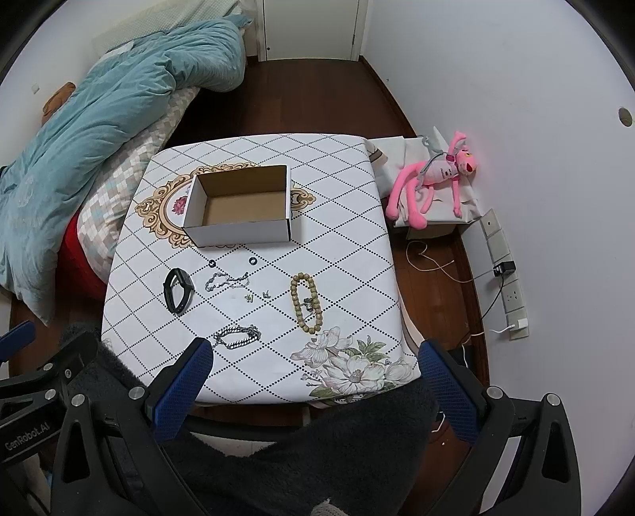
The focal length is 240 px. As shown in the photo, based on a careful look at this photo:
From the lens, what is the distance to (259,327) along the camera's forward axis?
367 millimetres

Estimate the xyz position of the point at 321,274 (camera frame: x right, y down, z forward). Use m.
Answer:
(0.011, 0.011, 0.404)

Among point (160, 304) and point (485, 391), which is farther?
point (160, 304)

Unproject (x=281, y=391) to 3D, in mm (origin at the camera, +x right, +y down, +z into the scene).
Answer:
(-51, 184, 331)

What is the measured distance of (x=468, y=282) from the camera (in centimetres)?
82.8

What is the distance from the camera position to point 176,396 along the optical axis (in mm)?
70

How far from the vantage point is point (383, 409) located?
12.73 inches

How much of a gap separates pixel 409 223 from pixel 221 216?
1.794 feet

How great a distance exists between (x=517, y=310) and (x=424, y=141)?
76.5 centimetres

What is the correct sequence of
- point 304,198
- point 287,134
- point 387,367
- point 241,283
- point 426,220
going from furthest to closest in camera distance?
1. point 426,220
2. point 287,134
3. point 304,198
4. point 241,283
5. point 387,367

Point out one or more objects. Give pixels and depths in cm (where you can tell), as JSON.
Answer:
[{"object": "bead bracelet", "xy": [305, 303]}, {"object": "chain bracelet", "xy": [237, 337]}, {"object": "desk", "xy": [341, 222], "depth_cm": 44.5}, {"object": "black band", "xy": [178, 291]}, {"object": "box", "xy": [238, 234], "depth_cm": 38.5}]

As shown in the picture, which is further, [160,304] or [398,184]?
[398,184]

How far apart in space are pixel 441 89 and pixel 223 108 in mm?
1321

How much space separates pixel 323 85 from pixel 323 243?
5.470 feet

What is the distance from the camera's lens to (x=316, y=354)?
1.166 feet

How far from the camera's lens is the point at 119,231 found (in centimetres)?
44.9

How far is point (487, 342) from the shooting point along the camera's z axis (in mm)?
698

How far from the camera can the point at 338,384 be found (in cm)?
33.7
